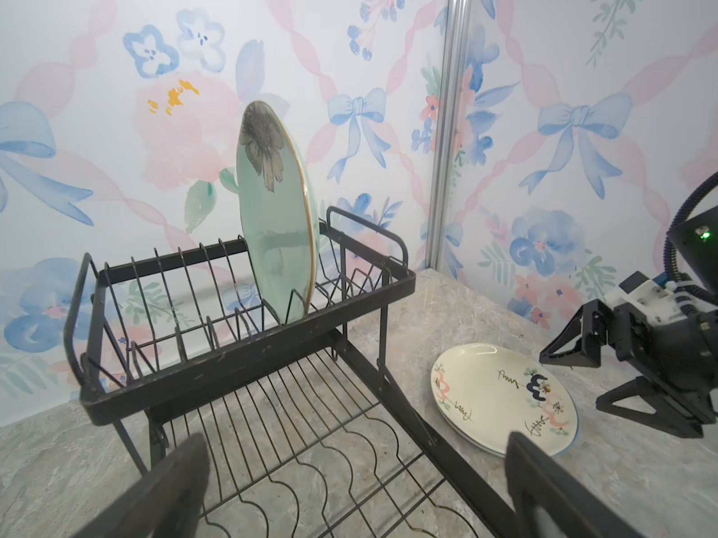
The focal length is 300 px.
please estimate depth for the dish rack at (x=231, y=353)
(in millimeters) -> around 208 mm
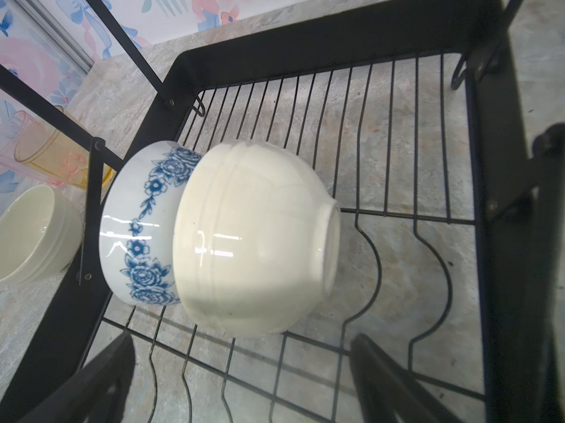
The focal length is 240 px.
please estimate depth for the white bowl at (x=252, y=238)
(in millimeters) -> around 99 mm
